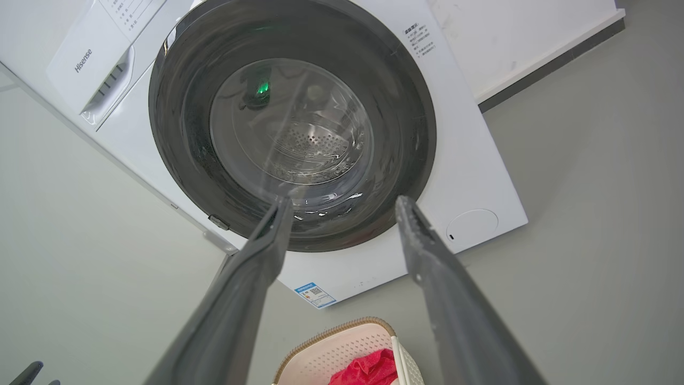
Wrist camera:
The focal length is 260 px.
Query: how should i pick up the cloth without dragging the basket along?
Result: pinch a loose fold and lift it straight up slowly so it doesn't snag on the rim.
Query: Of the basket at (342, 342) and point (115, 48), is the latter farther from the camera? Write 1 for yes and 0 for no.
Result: 0
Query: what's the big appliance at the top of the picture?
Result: it's a white front-loading washing machine.
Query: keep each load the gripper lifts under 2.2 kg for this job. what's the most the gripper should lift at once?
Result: each load should stay under 2.2 kg.
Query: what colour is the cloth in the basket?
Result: bright pinkish red
